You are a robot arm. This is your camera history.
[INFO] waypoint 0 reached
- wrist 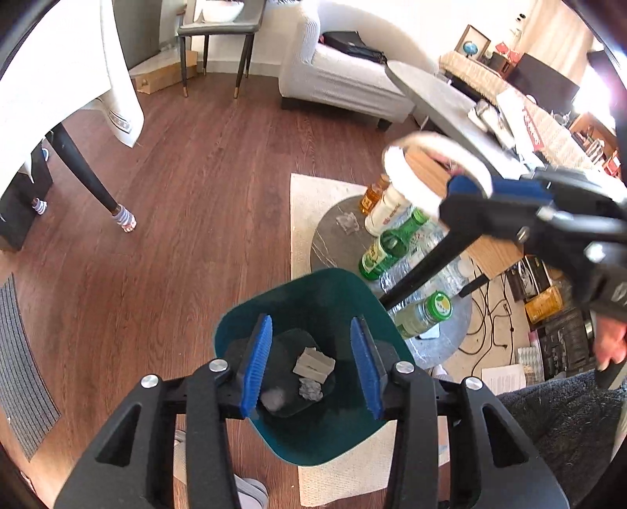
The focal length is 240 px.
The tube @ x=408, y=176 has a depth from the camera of 0.101 metres.
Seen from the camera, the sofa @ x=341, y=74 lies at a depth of 0.824 metres.
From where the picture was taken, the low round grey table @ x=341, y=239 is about 0.550 metres away.
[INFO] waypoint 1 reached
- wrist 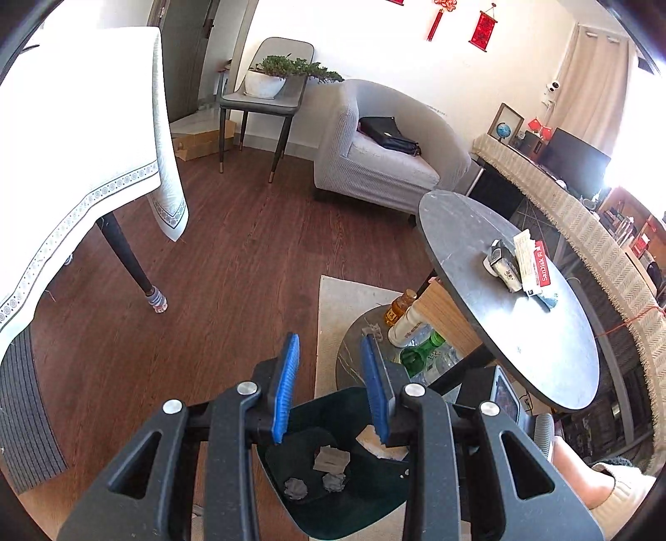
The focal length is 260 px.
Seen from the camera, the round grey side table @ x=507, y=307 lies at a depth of 0.255 metres.
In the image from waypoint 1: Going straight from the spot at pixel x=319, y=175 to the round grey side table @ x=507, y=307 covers 1.067 metres.
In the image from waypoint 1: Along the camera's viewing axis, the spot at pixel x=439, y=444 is 0.052 metres out.
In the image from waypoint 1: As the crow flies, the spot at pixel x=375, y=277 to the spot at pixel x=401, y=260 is 0.211 metres.
